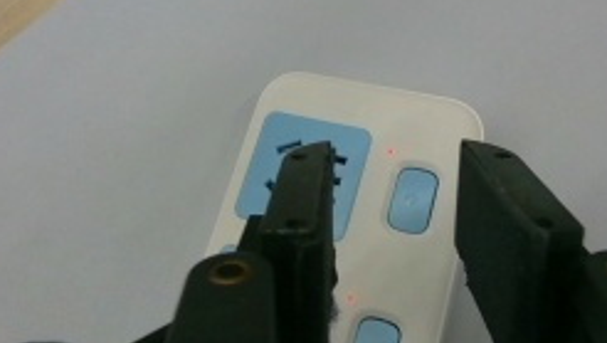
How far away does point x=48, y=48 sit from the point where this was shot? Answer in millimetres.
241 millimetres

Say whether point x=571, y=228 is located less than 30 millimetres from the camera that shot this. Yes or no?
No

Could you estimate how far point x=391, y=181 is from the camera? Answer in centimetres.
15.0 centimetres

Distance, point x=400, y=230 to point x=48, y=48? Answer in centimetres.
18.2 centimetres

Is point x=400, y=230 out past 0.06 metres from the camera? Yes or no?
Yes

